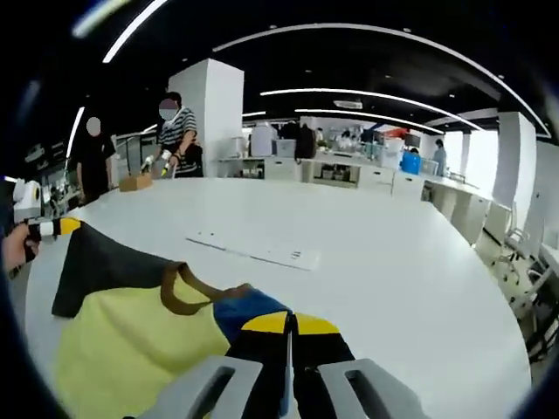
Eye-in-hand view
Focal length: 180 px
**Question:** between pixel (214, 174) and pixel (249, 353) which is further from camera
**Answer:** Pixel (214, 174)

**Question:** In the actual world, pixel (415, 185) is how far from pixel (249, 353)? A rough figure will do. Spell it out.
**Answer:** Two hundred twenty-seven centimetres

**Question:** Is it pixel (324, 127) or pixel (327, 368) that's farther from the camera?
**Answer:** Pixel (324, 127)

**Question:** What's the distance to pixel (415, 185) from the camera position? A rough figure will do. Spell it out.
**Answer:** One hundred seventy-one centimetres

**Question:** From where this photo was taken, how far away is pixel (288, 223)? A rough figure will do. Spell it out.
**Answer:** Forty-seven centimetres

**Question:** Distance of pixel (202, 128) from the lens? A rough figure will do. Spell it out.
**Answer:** Two hundred thirty-three centimetres

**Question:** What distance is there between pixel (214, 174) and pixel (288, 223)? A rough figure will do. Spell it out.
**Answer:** Two hundred sixty-one centimetres

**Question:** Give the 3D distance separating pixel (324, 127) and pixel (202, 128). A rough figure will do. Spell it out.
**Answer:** Four hundred seven centimetres

